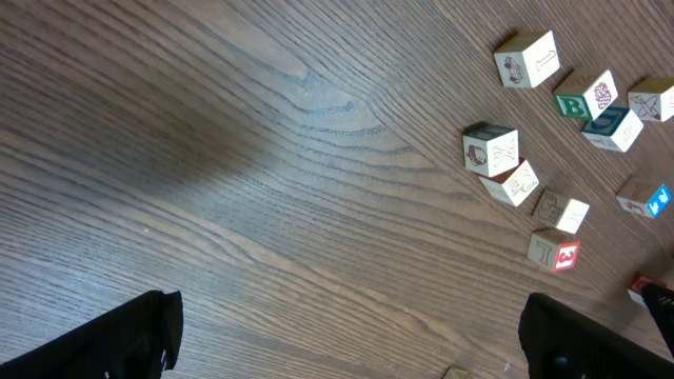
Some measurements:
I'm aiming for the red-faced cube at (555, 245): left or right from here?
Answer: right
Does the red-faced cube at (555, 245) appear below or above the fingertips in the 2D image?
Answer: above
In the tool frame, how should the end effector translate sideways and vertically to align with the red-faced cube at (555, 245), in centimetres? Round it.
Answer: right 21 cm, down 12 cm
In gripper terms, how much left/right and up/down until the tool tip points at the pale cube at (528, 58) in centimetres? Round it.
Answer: right 14 cm, up 5 cm
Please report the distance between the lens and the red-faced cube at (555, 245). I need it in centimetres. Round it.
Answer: 33 cm
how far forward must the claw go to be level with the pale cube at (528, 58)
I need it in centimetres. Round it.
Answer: 20 cm
